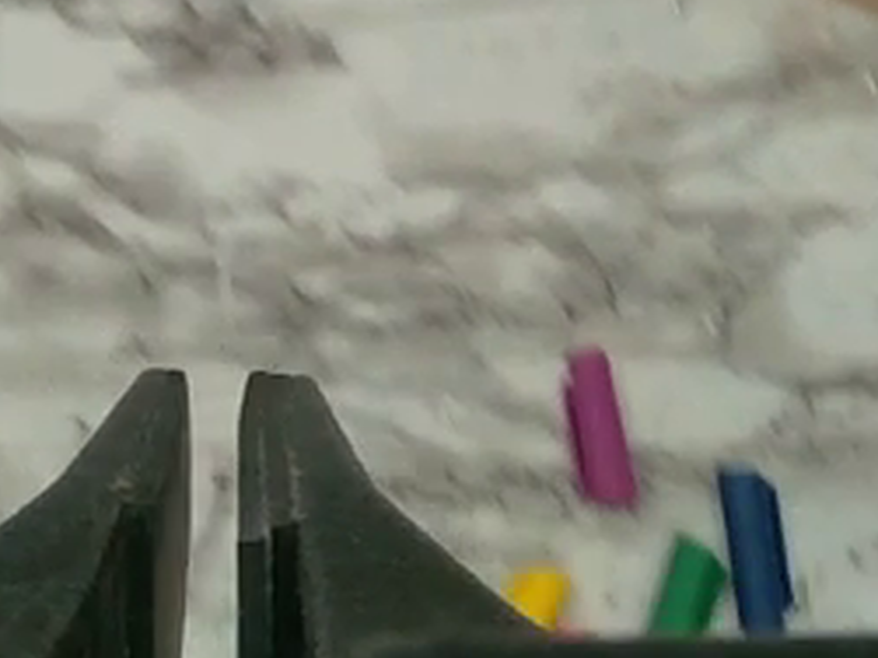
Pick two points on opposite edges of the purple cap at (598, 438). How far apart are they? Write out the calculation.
Real span ≈ 4.0 cm
Opposite edges: (582, 353), (612, 504)
Span in pixels = √((612 - 582)² + (504 - 353)²) = 154 px
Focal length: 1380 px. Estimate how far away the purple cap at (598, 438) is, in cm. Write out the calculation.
Distance = focal length · real span / span in pixels = 1380 · 4.0 / 154 = 35.8 cm
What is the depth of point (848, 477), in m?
0.35
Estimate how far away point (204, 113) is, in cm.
43.0
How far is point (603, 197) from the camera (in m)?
0.39
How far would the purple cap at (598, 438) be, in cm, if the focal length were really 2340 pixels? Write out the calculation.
Distance = focal length · real span / span in pixels = 2340 · 4.0 / 154 = 60.8 cm
